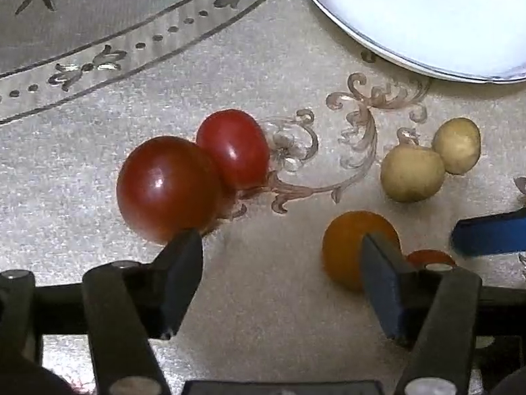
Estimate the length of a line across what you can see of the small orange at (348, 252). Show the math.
Actual size: about 3.1 cm
Opposite edges: (328, 275), (382, 217)
Size in the image = sqrt((382 - 328)^2 + (275 - 217)^2) = 79 px
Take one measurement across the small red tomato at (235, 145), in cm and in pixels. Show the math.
Actual size: about 3.5 cm
Opposite edges: (213, 113), (262, 184)
Size in the image = sqrt((262 - 213)^2 + (184 - 113)^2) = 86 px
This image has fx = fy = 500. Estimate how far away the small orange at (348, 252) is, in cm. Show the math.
Distance from the camera = focal length * actual size / size in the image = 500 * 3.1 / 79 = 19.6 cm
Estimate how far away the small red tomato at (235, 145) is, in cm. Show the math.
Distance from the camera = focal length * actual size / size in the image = 500 * 3.5 / 86 = 20.3 cm
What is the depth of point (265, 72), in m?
0.257
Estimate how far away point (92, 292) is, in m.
0.087
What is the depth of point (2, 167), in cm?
20.5
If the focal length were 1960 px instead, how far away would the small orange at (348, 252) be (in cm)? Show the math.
Distance from the camera = focal length * actual size / size in the image = 1960 * 3.1 / 79 = 76.9 cm
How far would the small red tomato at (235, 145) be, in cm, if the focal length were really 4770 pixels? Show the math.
Distance from the camera = focal length * actual size / size in the image = 4770 * 3.5 / 86 = 194.1 cm
